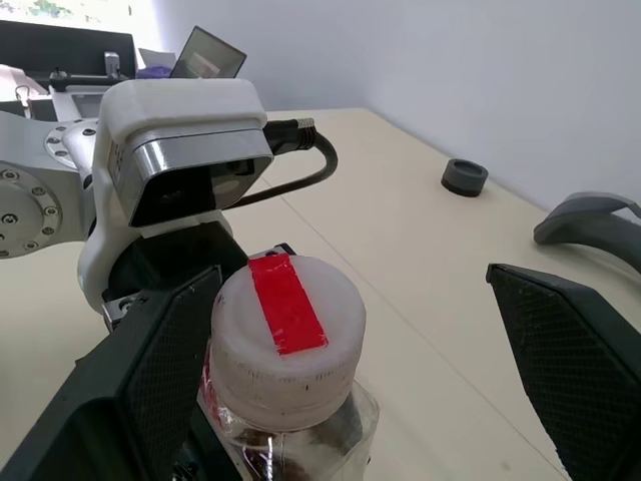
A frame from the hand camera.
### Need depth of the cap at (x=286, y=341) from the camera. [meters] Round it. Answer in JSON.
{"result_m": 0.09}

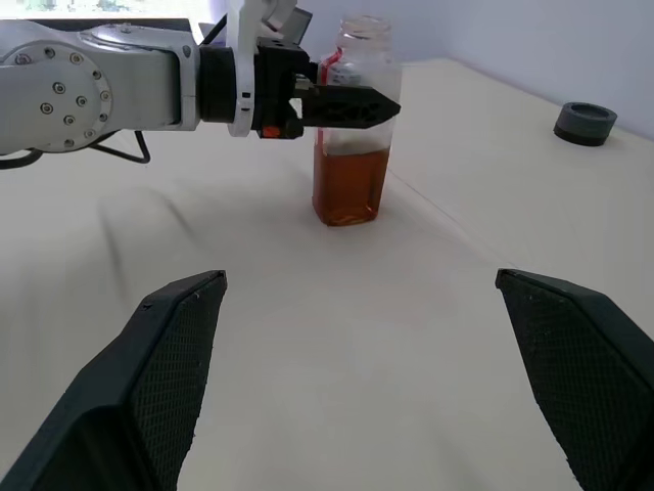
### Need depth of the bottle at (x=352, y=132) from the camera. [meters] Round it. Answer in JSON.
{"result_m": 0.30}

